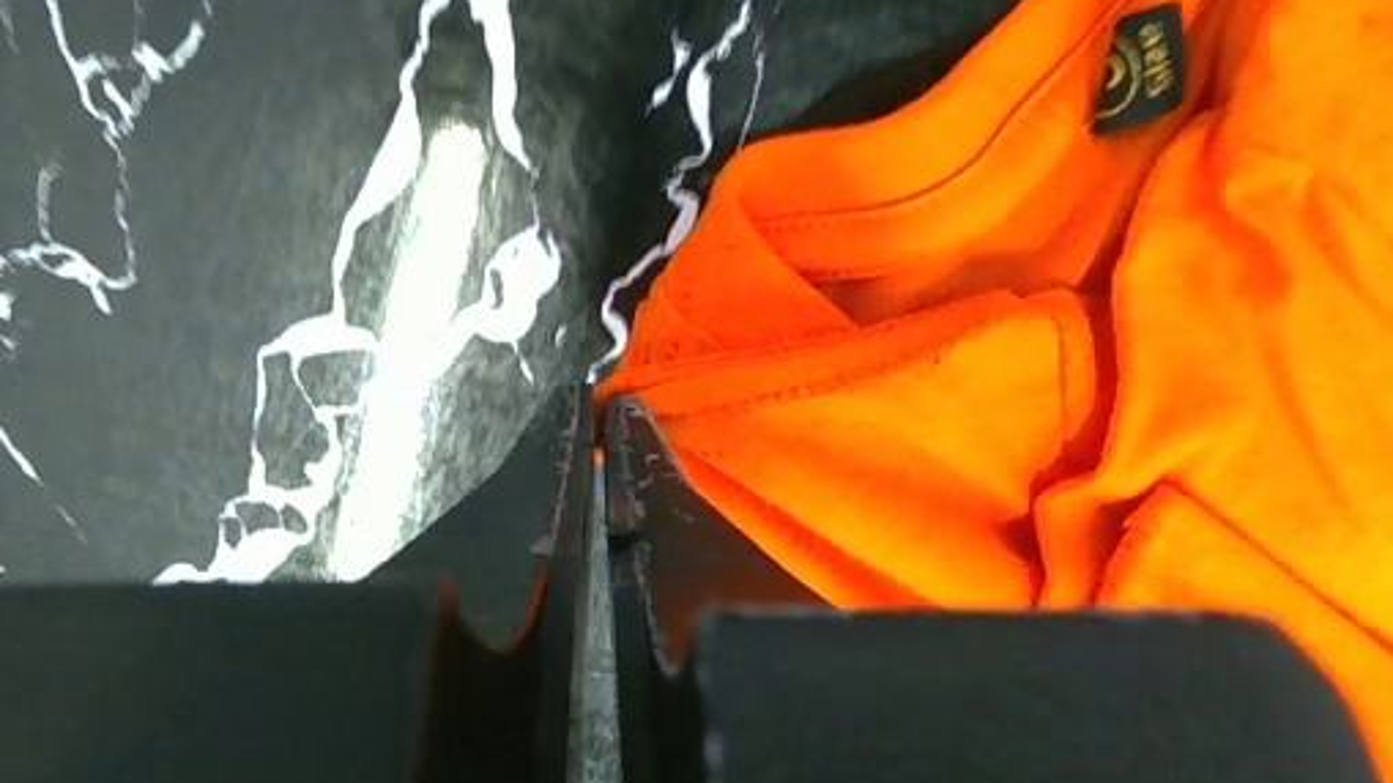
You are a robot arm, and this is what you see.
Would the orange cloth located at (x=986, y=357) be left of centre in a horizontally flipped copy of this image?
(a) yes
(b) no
(a)
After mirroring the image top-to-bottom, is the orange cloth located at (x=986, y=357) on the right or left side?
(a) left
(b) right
(b)
